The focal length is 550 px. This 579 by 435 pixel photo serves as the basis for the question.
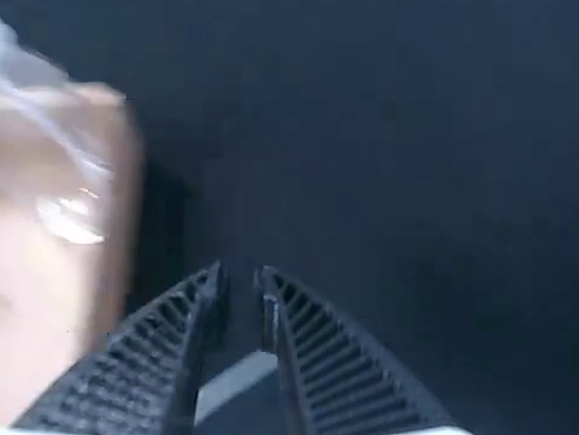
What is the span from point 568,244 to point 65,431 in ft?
0.739

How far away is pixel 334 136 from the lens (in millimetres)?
262

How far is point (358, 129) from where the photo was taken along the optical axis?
26.4 centimetres

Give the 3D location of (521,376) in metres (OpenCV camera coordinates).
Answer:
(0.092, 0.063, 0.225)

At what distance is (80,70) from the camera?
280 millimetres

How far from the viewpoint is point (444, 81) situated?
273 mm

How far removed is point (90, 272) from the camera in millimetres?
197

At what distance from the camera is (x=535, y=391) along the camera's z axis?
22.3cm

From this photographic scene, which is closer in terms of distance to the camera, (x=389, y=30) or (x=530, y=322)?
(x=530, y=322)

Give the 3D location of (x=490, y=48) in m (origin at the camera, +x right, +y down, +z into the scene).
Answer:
(0.102, -0.086, 0.279)

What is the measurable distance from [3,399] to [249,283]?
0.359ft

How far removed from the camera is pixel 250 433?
0.216 metres

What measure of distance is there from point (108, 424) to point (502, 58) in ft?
0.856

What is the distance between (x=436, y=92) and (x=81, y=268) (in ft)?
0.615

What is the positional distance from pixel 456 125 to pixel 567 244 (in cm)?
7.1

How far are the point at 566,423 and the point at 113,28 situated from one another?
28.0cm

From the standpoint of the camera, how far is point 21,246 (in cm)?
24.6

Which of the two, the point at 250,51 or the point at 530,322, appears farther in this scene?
the point at 250,51

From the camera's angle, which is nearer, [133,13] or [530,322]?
[530,322]

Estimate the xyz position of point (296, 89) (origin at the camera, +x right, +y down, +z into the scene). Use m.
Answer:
(0.004, -0.064, 0.272)

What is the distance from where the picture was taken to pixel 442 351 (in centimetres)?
22.7
